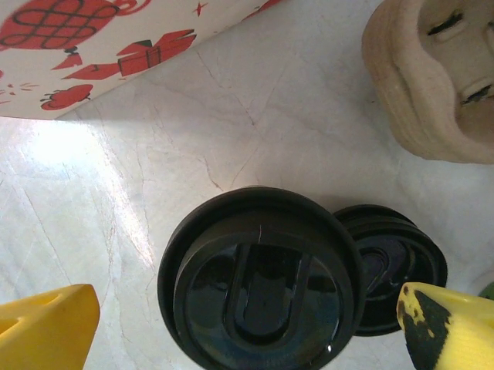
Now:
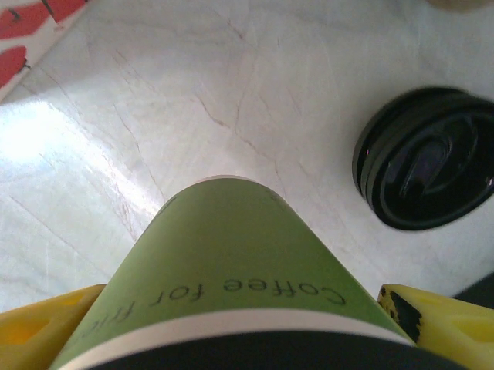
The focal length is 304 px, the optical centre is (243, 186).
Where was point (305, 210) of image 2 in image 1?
hidden
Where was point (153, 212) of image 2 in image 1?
[134, 241]
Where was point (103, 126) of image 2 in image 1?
[121, 158]
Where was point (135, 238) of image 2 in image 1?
[111, 260]
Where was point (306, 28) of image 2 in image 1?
[306, 133]
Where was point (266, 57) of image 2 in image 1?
[269, 145]
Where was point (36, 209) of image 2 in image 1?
[40, 206]
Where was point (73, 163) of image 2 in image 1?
[86, 178]
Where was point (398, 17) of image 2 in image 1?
[383, 146]
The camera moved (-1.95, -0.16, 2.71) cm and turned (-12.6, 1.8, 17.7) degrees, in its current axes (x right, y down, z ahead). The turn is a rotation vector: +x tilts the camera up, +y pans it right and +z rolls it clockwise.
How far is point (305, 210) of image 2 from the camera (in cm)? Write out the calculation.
In image 1: hidden, so can't triangulate
Depth by eye ≈ 22.8 cm
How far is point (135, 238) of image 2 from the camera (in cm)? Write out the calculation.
In image 1: (111, 260)
Lens distortion: small
Without the rotation = (111, 260) rotated by (12.6, -1.8, -17.7) degrees = (123, 230)
Disparity in x = 123 − 135 = -12 px
Pixels from centre = 123 − 243 = -120 px
Depth = (focal length × move right − pixels from centre × move ahead) / disparity = (304 × (-1.95) − (-120) × 2.71) / (-12) = (-592.8 − (-325.2)) / (-12) = -267.6 / (-12) = 22.3 cm
